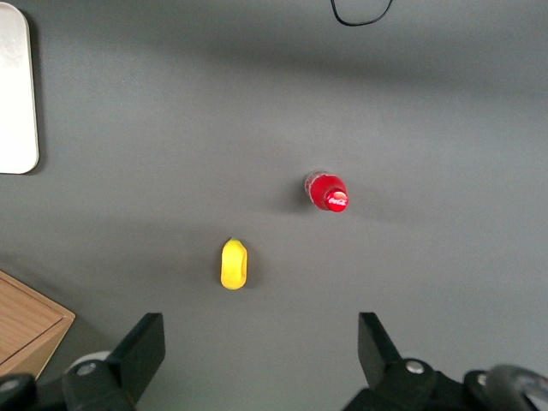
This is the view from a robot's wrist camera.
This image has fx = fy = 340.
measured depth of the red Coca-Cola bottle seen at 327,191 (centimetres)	47
